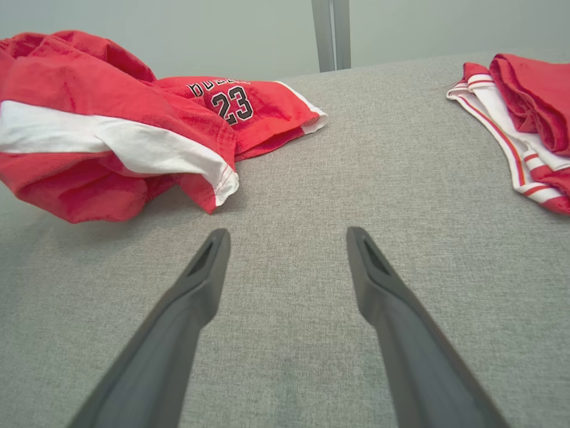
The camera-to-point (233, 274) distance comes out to 21 cm.
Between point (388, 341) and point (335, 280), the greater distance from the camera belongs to point (335, 280).
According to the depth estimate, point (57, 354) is 20 cm from the camera.
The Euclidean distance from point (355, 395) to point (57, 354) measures 21 cm.
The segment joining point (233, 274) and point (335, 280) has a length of 7 cm.
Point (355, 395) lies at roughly 15 cm from the camera.
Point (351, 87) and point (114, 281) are 32 cm apart.
